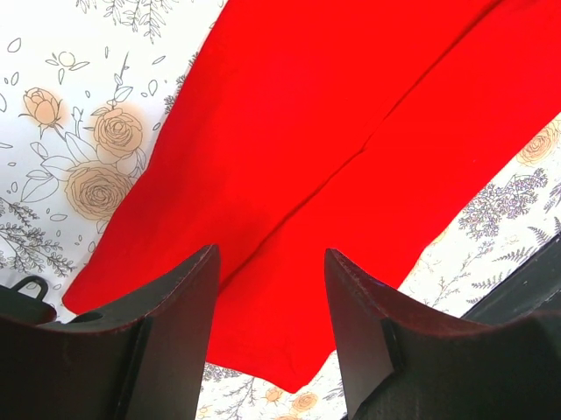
1. For this image, determine the depth of pixel (251, 92). Report lengths in meters. Reply in plain English.
In this image, the depth of pixel (251, 92) is roughly 0.204m.
2. How far is pixel (265, 143) from me, looking through this camera in meters? Reply in plain English.
The scene depth at pixel (265, 143) is 0.220m.
3. I'd like the distance from the camera to pixel (169, 23). Report lengths in meters. Reply in plain English.
Seen from the camera, pixel (169, 23) lies at a depth of 0.181m.
4. From where the camera stands, is pixel (298, 269) or pixel (83, 214) closer? Reply in plain English.
Between pixel (298, 269) and pixel (83, 214), the one more in the foreground is pixel (83, 214).
5. how far is it pixel (265, 143) to pixel (251, 92)
Report lengths in meters. Reply in plain English.
Between pixel (265, 143) and pixel (251, 92), the distance is 0.033m.
